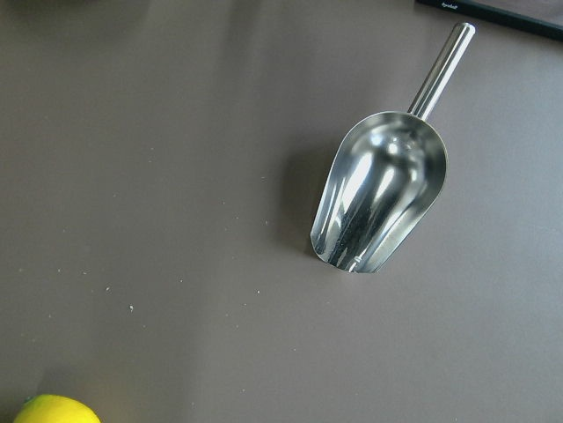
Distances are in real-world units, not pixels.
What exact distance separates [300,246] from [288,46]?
0.194 m

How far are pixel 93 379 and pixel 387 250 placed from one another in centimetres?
28.1

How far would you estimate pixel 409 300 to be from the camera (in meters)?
0.383

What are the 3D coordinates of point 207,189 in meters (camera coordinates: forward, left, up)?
(0.377, 0.070, 0.019)

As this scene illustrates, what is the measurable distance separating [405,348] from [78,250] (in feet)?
1.018

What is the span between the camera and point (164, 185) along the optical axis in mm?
374

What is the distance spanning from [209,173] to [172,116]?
6.3 cm

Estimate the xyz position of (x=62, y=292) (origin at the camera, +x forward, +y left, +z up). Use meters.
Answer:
(0.358, 0.194, -0.072)

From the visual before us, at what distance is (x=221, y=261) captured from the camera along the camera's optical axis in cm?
37.2

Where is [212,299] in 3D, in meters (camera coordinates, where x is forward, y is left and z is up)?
(0.368, 0.063, -0.080)

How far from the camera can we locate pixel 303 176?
0.386 meters

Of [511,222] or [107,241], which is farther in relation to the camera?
[511,222]

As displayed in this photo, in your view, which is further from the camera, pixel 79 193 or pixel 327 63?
pixel 327 63

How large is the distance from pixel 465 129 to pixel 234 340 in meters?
0.301

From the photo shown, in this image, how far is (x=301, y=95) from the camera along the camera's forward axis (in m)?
0.393

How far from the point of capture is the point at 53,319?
355mm

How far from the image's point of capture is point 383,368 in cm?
37.5

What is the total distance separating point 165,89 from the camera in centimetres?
38.3

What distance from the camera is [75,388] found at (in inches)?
13.85

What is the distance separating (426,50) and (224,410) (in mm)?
393
